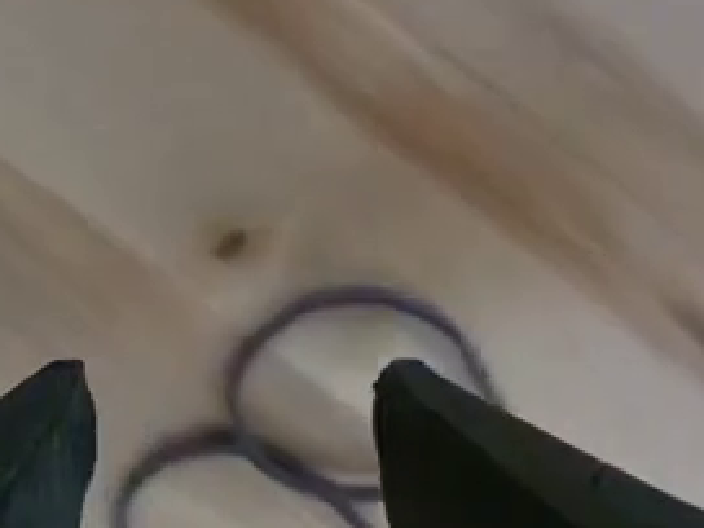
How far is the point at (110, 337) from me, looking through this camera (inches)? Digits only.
4.6
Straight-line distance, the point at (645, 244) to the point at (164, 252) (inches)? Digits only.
2.6
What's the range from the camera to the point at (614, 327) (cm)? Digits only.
12.9
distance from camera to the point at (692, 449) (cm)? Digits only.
13.8
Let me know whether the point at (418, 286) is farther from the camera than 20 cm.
nope
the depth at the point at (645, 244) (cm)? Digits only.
12.5
